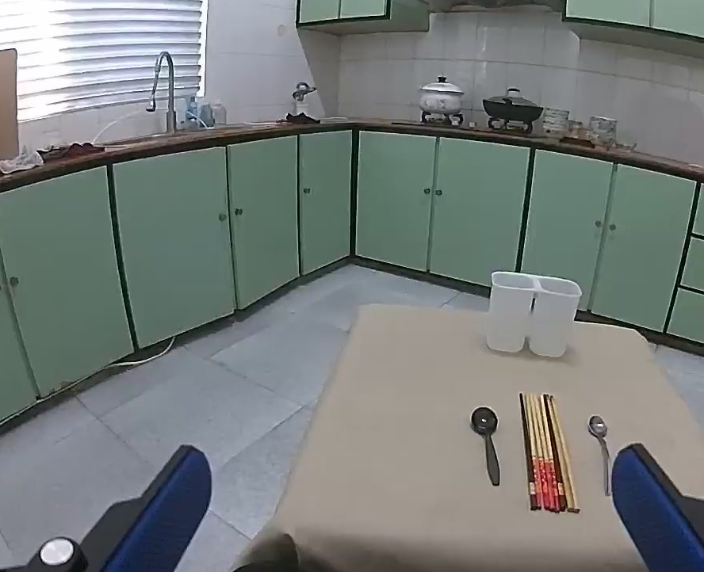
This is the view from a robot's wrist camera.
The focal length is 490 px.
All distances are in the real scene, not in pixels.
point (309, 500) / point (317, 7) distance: 8.8 feet
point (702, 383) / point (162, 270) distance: 7.0 feet
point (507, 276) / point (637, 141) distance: 6.1 feet
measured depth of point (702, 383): 5.1 feet
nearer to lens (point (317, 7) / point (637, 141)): Point (637, 141)
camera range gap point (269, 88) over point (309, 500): 6.8 feet
